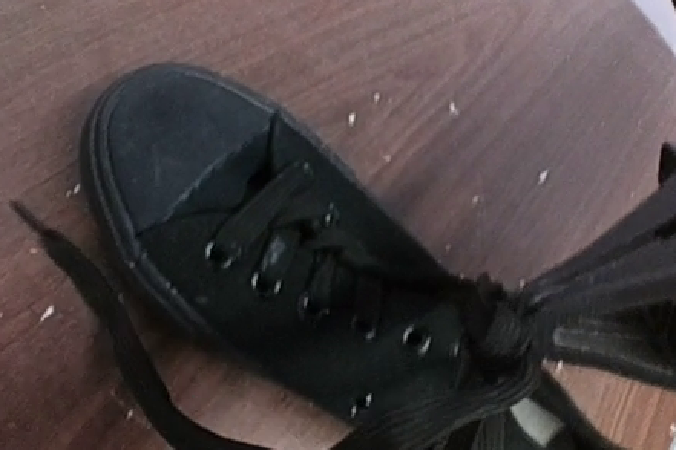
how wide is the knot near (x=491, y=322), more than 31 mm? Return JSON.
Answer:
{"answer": false}
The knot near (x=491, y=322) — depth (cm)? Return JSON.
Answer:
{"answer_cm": 14.6}
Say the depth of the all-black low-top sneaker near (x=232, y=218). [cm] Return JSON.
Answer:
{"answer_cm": 14.7}
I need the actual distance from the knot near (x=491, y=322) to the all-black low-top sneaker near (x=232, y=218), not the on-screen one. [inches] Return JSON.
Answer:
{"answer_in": 3.2}
